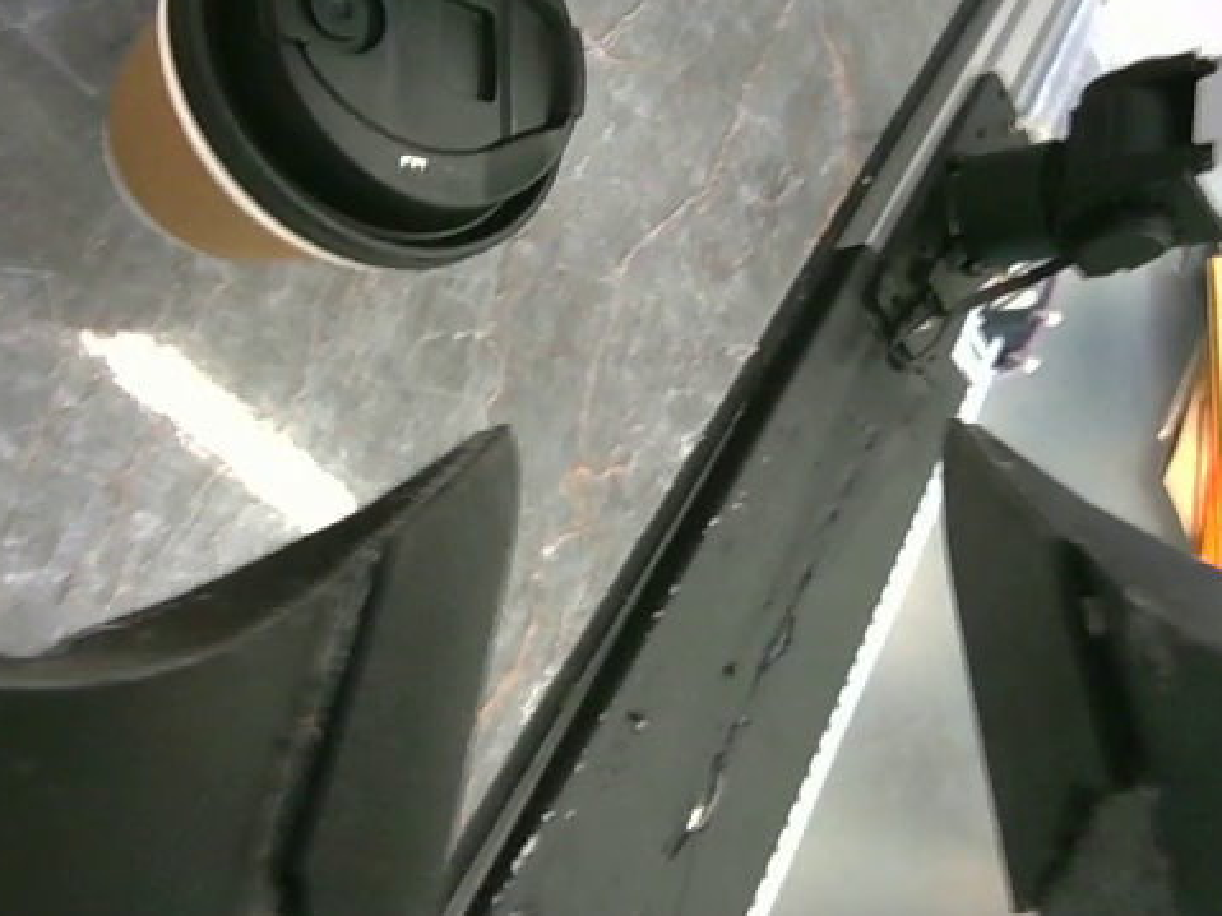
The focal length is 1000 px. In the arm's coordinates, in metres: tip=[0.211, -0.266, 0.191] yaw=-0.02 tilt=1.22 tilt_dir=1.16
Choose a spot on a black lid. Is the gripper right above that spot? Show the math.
Black lid: pixel (378, 49)
Where the gripper would land: (258, 471)
Gap right in the image: about -0.025 m (measured parallel to the ground, though from here the point appears right of the landing spot)
Gap up in the image: about 0.079 m
Image right, in the arm's axes = (cos(yaw), sin(yaw)) = (cos(-0.02), sin(-0.02)) = (1.000, -0.020)
Image up, in the arm's axes = (-sin(yaw), cos(yaw)) = (0.020, 1.000)
Move = gap right * image right + gap up * image up = -0.025 * (1.000, -0.020) + 0.079 * (0.020, 1.000) = (-0.023, 0.080) m
New position = tip + move = (0.211, -0.266) + (-0.023, 0.080) = (0.188, -0.186) m
Length of the move = sqrt((-0.023)^2 + 0.080^2) = 0.083 m
Lined up (within 0.02 m)? 0.083 >= 0.02, so no
